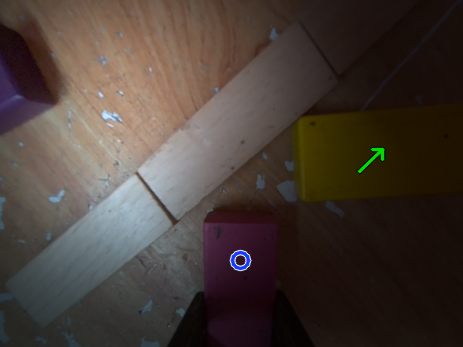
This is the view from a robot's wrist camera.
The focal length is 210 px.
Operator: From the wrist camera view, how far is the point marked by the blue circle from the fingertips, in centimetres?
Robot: 2.7 cm
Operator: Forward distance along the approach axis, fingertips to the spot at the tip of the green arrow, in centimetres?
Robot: 1.1 cm
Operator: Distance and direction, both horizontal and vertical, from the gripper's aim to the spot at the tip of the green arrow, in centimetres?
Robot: right by 5.1 cm and up by 6.4 cm
